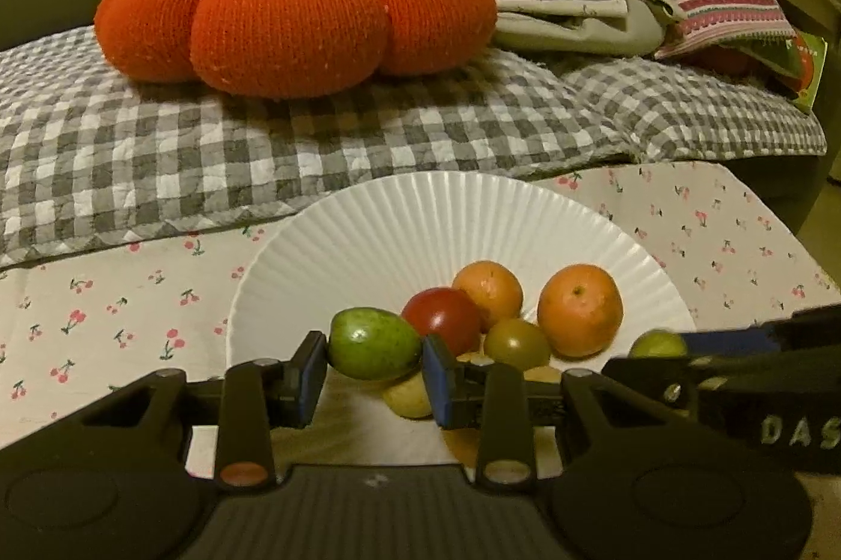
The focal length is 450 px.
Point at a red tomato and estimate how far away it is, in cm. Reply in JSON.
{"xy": [446, 311], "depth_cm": 18.6}
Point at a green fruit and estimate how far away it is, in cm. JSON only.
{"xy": [372, 344], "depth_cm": 14.1}
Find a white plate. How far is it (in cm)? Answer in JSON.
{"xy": [379, 241], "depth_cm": 23.3}
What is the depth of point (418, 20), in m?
0.270
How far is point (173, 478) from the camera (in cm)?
5.5
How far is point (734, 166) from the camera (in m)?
0.400
